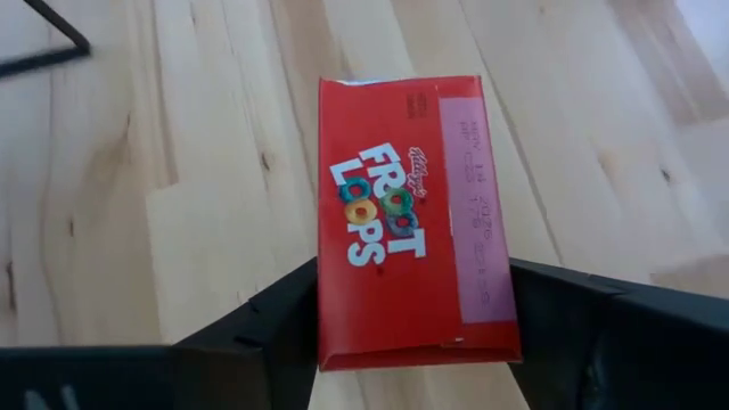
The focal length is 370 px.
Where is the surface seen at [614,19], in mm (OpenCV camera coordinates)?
(160, -123, 237)

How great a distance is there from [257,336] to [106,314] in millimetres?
193

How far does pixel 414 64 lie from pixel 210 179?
145mm

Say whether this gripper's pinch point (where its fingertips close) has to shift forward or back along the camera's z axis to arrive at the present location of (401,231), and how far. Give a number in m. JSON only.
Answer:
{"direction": "back", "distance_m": 0.025}

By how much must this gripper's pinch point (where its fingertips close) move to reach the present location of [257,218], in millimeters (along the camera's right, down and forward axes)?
(-74, -14, 103)

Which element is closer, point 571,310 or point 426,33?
point 571,310

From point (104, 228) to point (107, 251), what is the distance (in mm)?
14

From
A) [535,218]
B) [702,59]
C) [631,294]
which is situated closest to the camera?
[631,294]

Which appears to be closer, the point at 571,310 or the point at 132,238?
the point at 571,310

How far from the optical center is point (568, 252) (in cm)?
20.2

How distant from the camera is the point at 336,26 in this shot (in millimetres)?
242

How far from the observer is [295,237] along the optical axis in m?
0.209

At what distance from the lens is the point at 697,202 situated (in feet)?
0.679

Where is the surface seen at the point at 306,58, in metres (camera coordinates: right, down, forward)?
(-0.040, -0.097, 0.237)

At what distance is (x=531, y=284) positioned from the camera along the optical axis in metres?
0.080

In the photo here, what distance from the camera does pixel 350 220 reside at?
85 mm

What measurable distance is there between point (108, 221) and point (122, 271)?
3.2 cm

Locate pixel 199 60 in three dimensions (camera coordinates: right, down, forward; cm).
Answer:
(-11.0, -9.7, 23.9)

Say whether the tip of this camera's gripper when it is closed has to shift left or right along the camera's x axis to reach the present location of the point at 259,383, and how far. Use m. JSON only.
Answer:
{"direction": "left", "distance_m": 0.027}

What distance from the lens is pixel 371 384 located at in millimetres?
189

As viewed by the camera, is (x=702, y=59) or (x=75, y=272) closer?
(x=75, y=272)

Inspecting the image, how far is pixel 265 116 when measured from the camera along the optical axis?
22.8 centimetres

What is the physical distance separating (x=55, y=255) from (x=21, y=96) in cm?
11.2

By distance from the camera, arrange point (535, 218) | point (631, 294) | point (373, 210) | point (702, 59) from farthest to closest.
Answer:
point (702, 59) → point (535, 218) → point (373, 210) → point (631, 294)

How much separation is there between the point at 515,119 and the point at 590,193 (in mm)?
61

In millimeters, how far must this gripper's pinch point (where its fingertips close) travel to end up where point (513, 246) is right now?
118

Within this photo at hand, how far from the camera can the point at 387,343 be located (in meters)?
0.077
